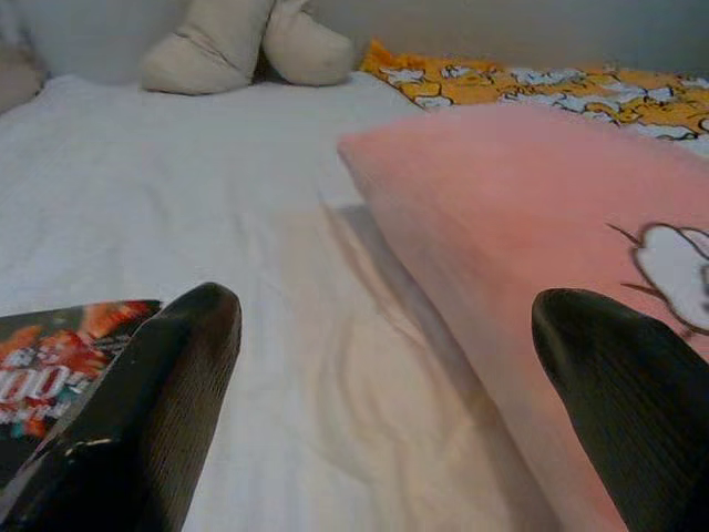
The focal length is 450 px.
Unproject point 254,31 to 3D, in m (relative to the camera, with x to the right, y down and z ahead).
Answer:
(-0.218, -0.520, 0.999)

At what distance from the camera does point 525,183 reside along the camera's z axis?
263 mm

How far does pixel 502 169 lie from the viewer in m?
0.28

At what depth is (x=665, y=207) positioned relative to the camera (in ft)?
0.77

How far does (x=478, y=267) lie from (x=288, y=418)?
0.465 ft

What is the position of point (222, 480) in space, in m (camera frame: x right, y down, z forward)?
(-0.068, 0.111, 0.236)

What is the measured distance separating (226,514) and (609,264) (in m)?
0.22

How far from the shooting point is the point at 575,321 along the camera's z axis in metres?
0.09

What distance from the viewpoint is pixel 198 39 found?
0.97m

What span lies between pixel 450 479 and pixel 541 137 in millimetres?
219

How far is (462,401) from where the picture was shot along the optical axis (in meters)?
0.28

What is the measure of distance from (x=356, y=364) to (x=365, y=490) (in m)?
0.09

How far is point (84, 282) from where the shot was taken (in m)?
0.39

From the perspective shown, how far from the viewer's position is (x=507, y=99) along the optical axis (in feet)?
3.04

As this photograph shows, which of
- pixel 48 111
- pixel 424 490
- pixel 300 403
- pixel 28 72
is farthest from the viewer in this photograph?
pixel 28 72

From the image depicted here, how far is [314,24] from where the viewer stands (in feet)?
3.36

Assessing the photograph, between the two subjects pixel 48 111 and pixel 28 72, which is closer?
pixel 48 111

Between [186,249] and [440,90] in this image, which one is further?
[440,90]

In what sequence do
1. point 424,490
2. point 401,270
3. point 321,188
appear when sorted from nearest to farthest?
point 424,490 < point 401,270 < point 321,188

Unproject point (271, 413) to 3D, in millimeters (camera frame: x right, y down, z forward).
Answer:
(-49, 89, 273)

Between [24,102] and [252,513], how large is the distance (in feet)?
3.27

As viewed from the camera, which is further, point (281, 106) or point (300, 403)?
point (281, 106)

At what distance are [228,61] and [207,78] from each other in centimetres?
6.9
